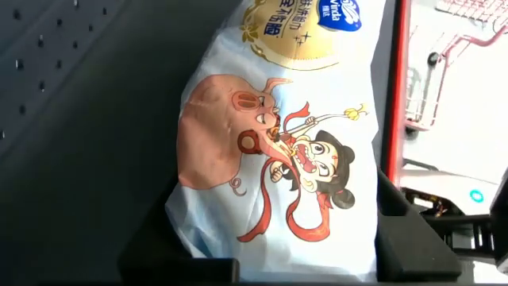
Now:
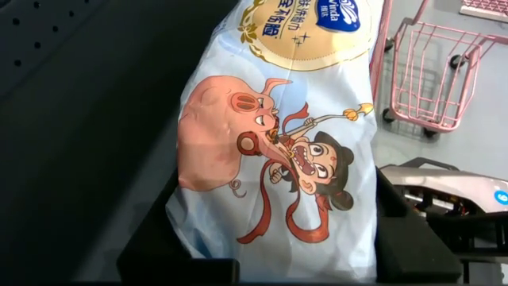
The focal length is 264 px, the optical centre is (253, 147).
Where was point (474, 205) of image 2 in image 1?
[451, 203]
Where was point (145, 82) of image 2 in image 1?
[156, 144]
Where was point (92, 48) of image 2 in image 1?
[88, 99]
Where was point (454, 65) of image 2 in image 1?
[431, 62]
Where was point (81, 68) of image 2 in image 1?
[78, 127]
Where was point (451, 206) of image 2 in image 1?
[430, 205]
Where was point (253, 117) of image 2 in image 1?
moved
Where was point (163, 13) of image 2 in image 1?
[166, 53]
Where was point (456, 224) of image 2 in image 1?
[437, 223]
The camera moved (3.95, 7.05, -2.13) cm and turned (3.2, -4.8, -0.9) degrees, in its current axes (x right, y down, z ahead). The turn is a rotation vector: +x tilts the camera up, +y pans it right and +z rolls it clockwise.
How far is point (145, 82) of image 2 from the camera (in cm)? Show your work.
Same point in image 1: (156, 144)
Lens distortion: small
With the camera's turn undone = (156, 144) rotated by (-3.2, 4.8, 0.9) degrees = (180, 157)
Shift in y = 157 - 82 = 75 px
Pixels from centre = 157 - 147 = 10 px
Depth = (focal length * move down - pixels from centre * move ahead) / shift = (264 * 7.05 - 10 * (-2.13)) / 75 = (1861.2 - (-21.3)) / 75 = 1882.5 / 75 = 25.1 cm
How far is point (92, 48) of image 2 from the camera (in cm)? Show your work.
Same point in image 1: (88, 99)
Lens distortion: small
With the camera's turn undone = (88, 99) rotated by (-3.2, 4.8, 0.9) degrees = (119, 114)
Shift in y = 114 - 48 = 66 px
Pixels from centre = 114 - 147 = -33 px
Depth = (focal length * move down - pixels from centre * move ahead) / shift = (264 * 7.05 - (-33) * (-2.13)) / 66 = (1861.2 - 70.29) / 66 = 1790.91 / 66 = 27.1 cm
